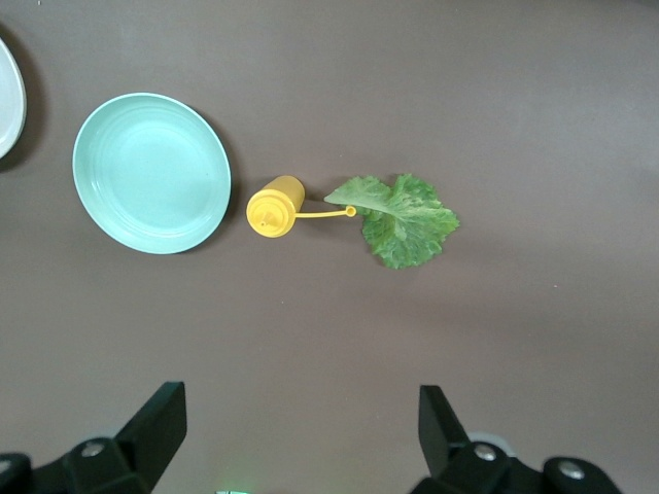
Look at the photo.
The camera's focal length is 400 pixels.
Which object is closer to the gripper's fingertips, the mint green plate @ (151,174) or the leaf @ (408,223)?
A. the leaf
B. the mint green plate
A
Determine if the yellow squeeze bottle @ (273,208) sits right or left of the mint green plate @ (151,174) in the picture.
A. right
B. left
A
